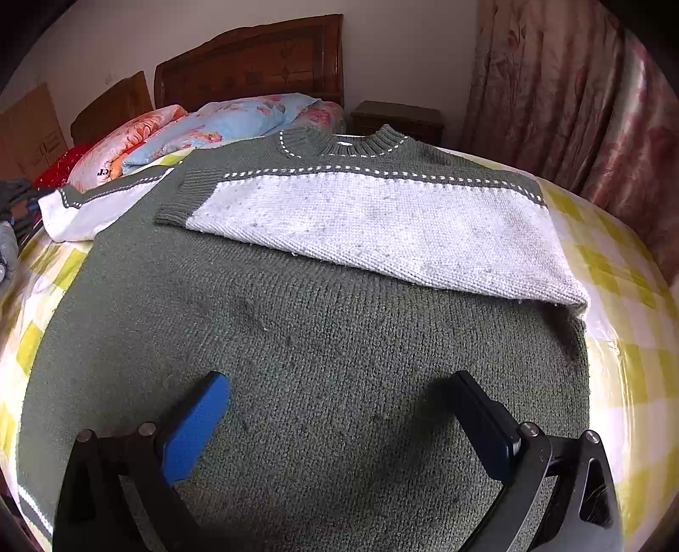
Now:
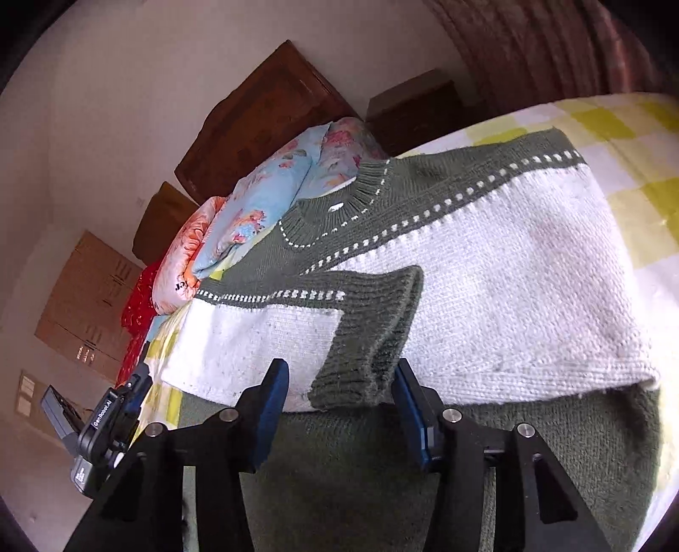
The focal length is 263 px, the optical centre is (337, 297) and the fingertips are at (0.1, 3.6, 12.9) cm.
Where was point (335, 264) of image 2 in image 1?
[343, 171]
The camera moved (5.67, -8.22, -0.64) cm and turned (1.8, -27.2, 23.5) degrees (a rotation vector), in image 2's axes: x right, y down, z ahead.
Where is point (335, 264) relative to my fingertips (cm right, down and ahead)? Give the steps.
In image 1: (343, 171)
Lens distortion: too large to triangulate
Estimated depth ≈ 18.8 cm
Right of the camera = (x - centre x) · depth / focal length = (335 - 337) · 18.8 / 263 = -0.1 cm
Down from the camera = (y - centre y) · depth / focal length = (264 - 297) · 18.8 / 263 = -2.4 cm
From the fingertips = (right, down, depth) - fingertips = (-0.1, -2.4, 18.8) - (0.1, 3.6, 12.9) = (-0.2, -6.0, 5.9) cm
Would the fingertips close on that exact spot? no
